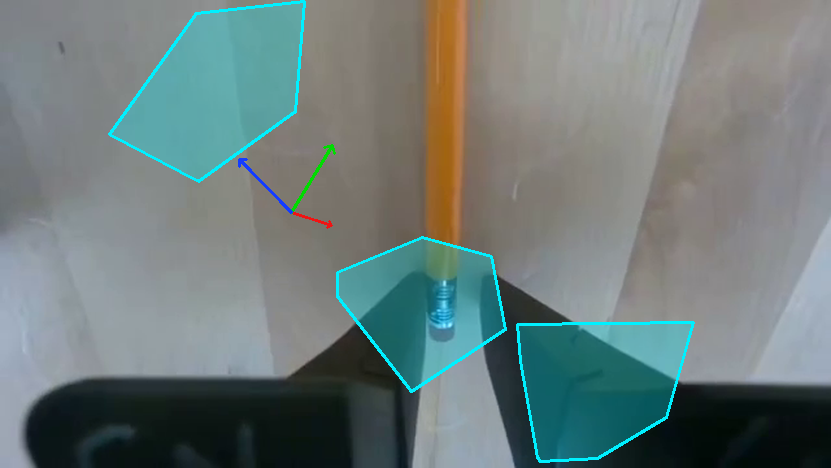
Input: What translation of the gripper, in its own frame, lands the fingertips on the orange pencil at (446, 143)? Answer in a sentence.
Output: The three-part move needed to put the fingertips on the orange pencil at (446, 143) is 0.4 centimeters to the left, 4.2 centimeters up and 0.8 centimeters back.
